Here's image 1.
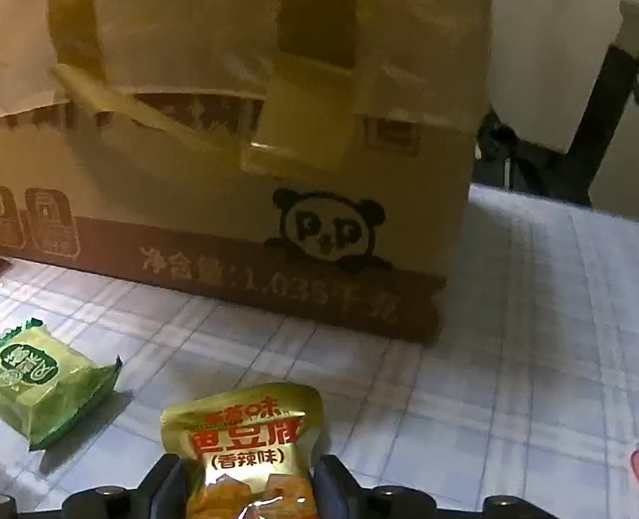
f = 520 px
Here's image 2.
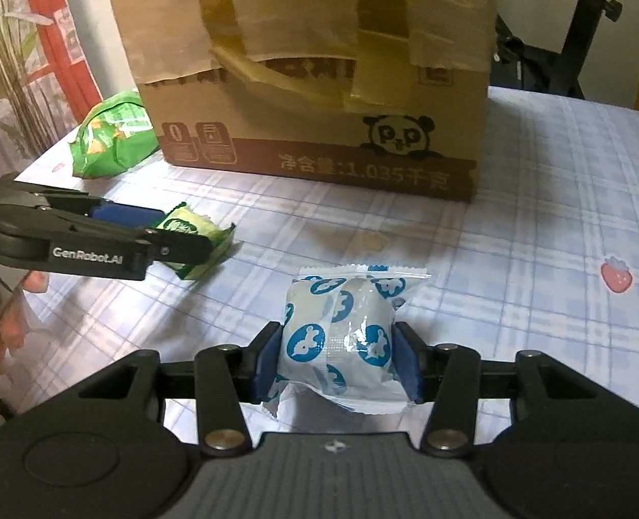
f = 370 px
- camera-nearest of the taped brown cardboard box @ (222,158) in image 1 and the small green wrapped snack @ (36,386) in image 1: The small green wrapped snack.
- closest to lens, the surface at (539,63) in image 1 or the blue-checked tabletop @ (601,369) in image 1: The blue-checked tabletop @ (601,369) in image 1.
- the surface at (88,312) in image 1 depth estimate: 24.8 cm.
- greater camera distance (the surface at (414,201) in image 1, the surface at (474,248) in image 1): The surface at (474,248) in image 1.
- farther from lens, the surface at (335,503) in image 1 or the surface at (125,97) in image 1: The surface at (125,97) in image 1.
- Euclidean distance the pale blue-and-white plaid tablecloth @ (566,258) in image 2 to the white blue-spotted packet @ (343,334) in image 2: 17.0 cm.
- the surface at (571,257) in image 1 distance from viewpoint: 32.7 cm.
